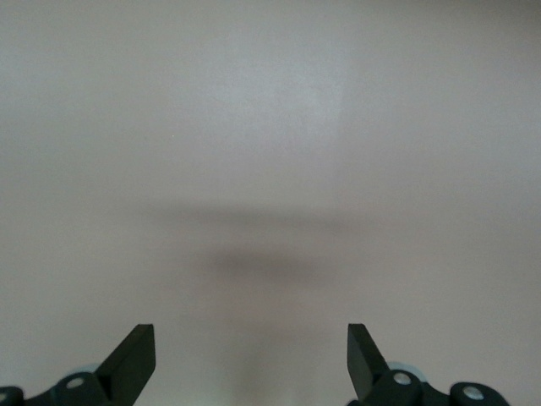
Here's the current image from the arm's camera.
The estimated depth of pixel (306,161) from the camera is 50.8 cm.
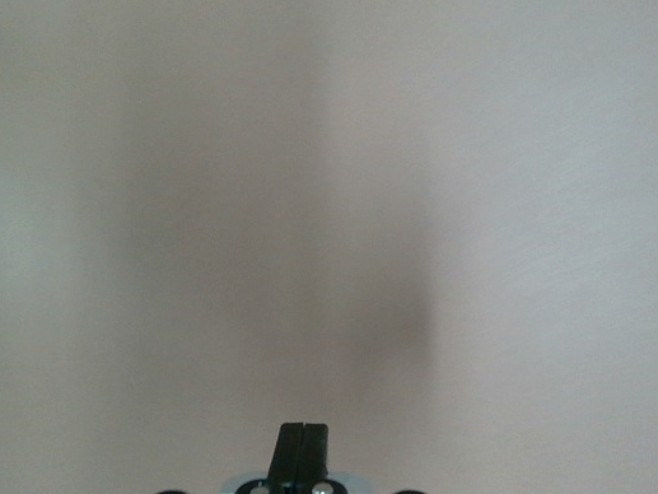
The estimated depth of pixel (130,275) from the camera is 26.1 cm.
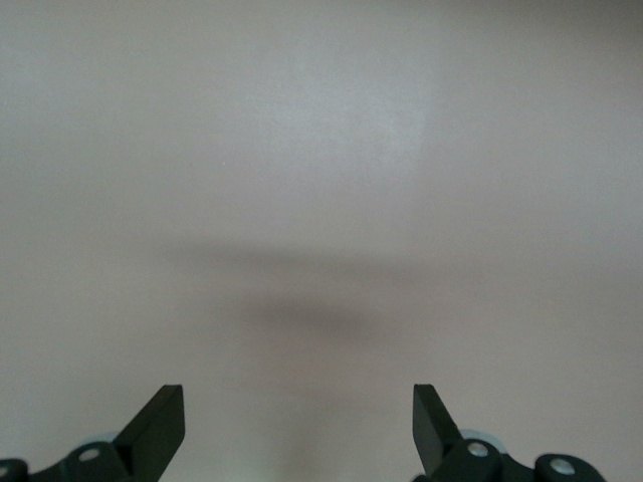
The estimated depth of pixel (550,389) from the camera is 57.0 cm.
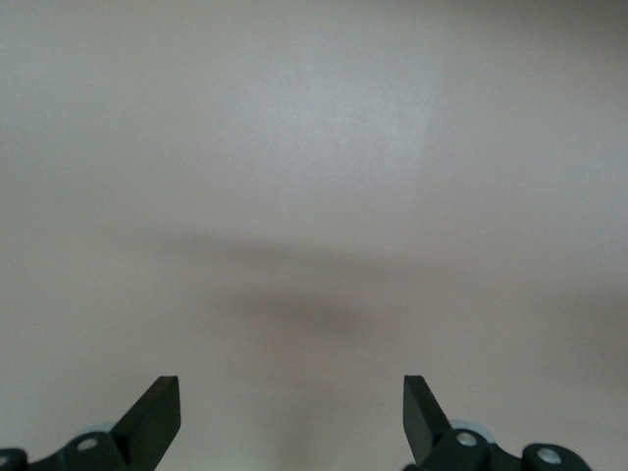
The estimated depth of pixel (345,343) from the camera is 56.1 cm.
